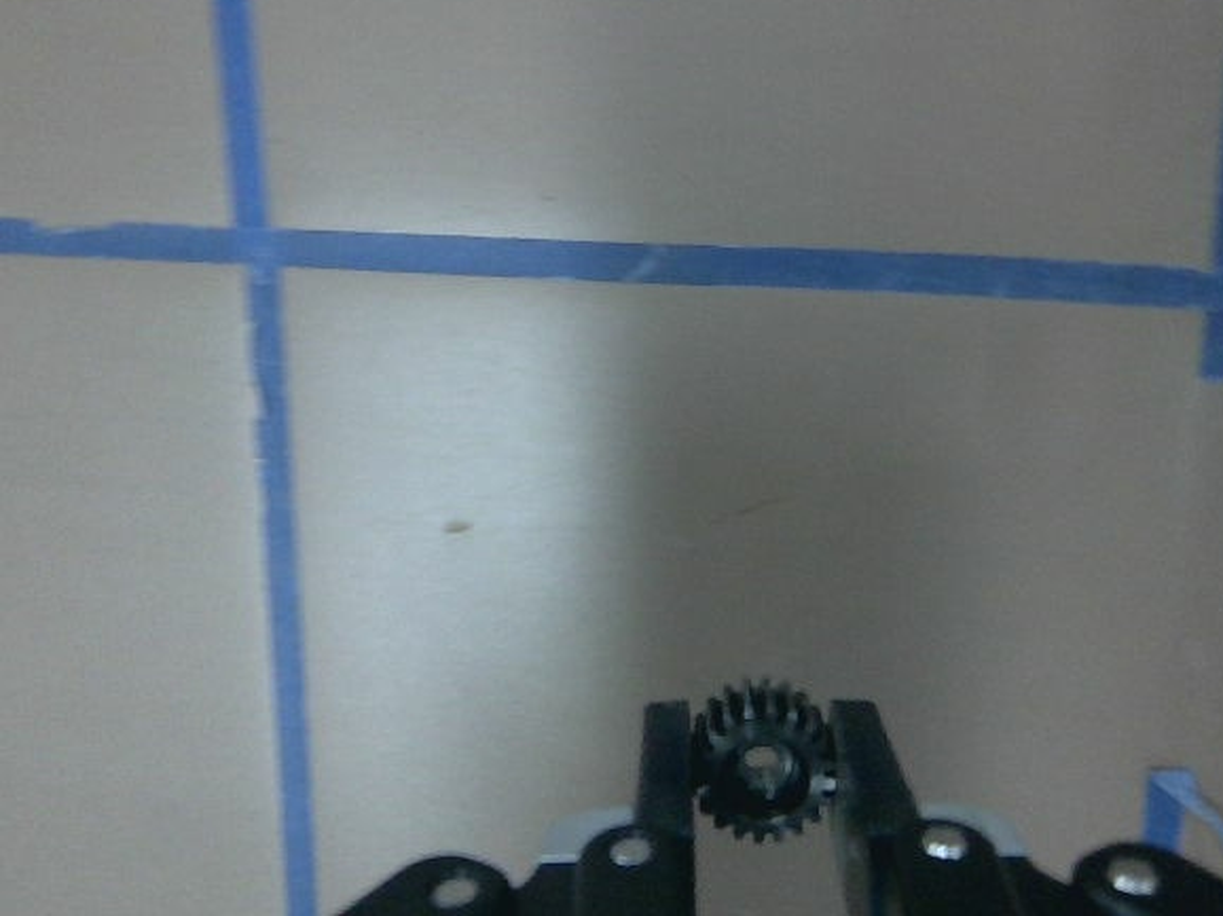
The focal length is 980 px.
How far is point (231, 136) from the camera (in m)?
0.27
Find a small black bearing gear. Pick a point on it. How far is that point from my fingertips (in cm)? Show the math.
Where the fingertips would meet: pixel (758, 764), depth ≈ 16.0 cm
Small black bearing gear: pixel (758, 741), depth ≈ 14.4 cm
Forward = object depth − fingertip depth = 14.4 − 16.0 = -1.6 cm
Right of the fingertips ≈ -0.1 cm
Down from the fingertips ≈ -0.9 cm
Straight-line distance = √(forward² + right² + down²) = √((-1.6)² + (-0.1)² + (-0.9)²) = 1.8 cm
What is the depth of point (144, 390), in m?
0.29
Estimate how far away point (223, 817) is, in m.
0.32
